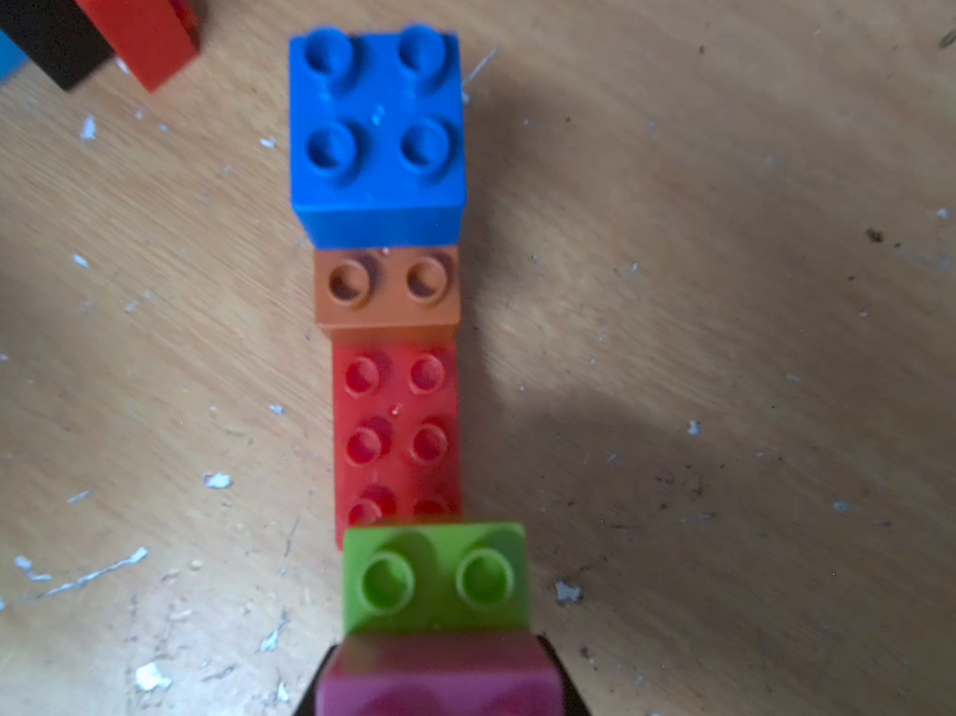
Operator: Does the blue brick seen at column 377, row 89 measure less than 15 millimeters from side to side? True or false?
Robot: False.
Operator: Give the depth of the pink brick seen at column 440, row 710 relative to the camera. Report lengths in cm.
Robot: About 6.4 centimeters.
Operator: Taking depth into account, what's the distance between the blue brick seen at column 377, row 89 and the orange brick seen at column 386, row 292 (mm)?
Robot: About 35 millimeters.
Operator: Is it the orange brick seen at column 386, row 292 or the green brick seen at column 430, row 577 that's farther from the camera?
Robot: The orange brick.
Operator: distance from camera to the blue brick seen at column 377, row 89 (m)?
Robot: About 0.090 meters.
